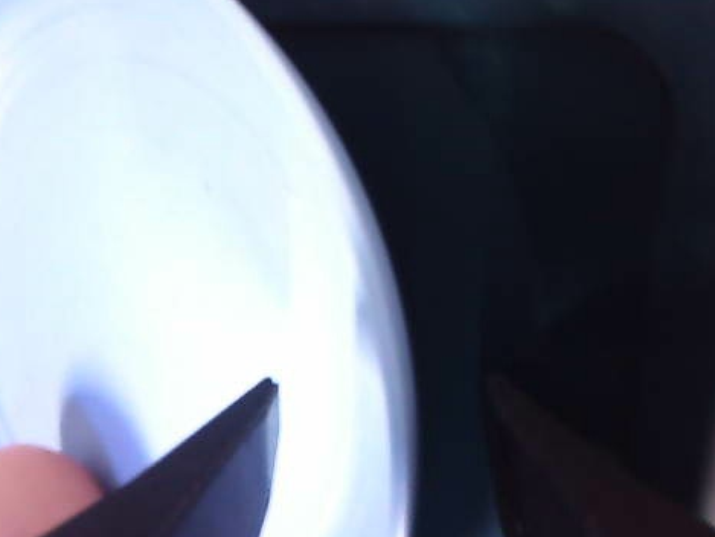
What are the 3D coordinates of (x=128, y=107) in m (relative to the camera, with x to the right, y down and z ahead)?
(-0.052, -0.037, 0.158)

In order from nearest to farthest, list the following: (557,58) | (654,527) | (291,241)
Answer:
(654,527) < (557,58) < (291,241)

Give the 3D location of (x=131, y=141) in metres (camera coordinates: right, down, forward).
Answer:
(-0.052, -0.030, 0.161)

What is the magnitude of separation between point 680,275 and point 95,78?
0.132 meters

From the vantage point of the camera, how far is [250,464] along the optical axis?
0.102 m

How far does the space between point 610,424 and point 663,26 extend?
0.063 m

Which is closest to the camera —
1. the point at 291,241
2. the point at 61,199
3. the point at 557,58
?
the point at 557,58

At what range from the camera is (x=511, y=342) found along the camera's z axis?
12.1 centimetres

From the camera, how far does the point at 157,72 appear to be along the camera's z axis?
148mm

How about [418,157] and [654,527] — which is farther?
[418,157]

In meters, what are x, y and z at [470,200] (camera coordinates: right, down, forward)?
(0.020, -0.012, 0.120)

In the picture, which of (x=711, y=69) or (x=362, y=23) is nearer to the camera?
(x=711, y=69)

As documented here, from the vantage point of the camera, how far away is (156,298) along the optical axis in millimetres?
168

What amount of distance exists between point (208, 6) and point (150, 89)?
0.035 m

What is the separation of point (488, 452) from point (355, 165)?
58 mm

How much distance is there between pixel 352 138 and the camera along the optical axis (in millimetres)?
131

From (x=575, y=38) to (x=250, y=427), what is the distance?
0.076 m

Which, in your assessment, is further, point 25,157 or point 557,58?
point 25,157

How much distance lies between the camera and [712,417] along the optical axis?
4.17 inches

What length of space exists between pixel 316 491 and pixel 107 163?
9.1 cm

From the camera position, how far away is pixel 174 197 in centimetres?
15.7

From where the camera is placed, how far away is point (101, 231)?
17.5 centimetres

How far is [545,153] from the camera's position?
0.110 meters
